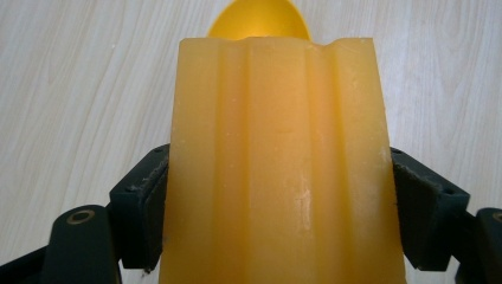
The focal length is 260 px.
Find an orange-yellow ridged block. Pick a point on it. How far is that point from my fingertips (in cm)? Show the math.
Where the fingertips would meet: at (273, 159), depth ≈ 11.4 cm
Orange-yellow ridged block: at (281, 210), depth ≈ 7.2 cm
Ahead = object depth - fingertip depth = 7.2 - 11.4 = -4.2 cm
Right of the fingertips ≈ -0.1 cm
Down from the fingertips ≈ 1.2 cm
Total distance = √(ahead² + right² + down²) = √((-4.2)² + (-0.1)² + 1.2²) = 4.4 cm
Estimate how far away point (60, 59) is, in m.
0.249
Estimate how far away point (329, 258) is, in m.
0.071
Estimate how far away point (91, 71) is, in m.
0.243
